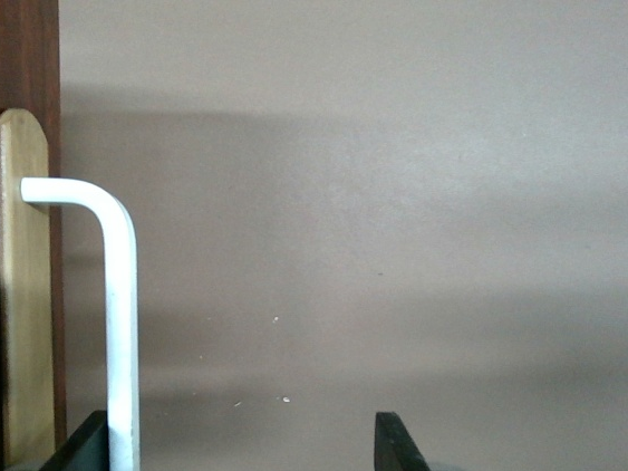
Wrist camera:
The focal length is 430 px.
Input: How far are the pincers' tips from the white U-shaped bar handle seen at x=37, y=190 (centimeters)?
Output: 11.3 cm.
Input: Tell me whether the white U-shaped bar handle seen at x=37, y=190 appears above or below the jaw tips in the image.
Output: Above.
